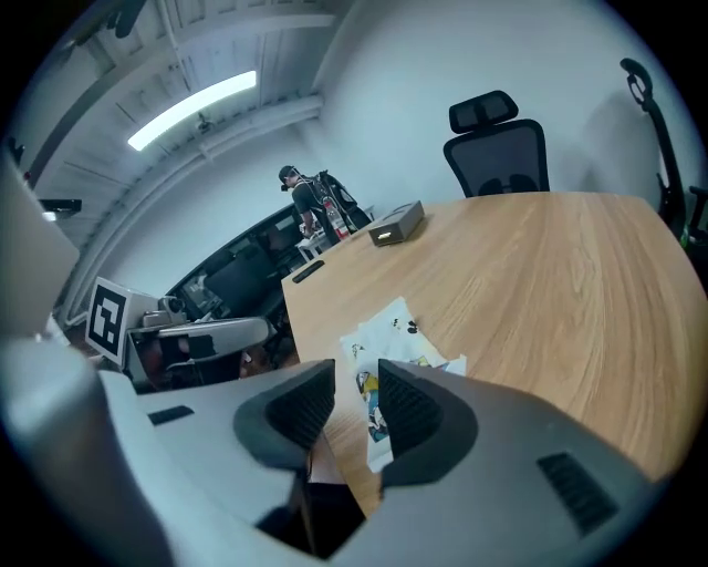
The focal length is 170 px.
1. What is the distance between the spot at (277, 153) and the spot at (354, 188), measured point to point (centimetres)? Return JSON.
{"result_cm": 139.6}
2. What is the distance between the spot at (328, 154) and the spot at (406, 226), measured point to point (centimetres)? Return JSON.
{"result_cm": 242.5}
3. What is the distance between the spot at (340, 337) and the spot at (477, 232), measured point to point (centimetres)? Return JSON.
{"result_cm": 38.3}
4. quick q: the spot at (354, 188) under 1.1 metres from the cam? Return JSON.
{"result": false}
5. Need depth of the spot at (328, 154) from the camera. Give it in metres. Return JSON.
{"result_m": 2.119}
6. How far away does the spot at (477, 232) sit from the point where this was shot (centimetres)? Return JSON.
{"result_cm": 33.2}
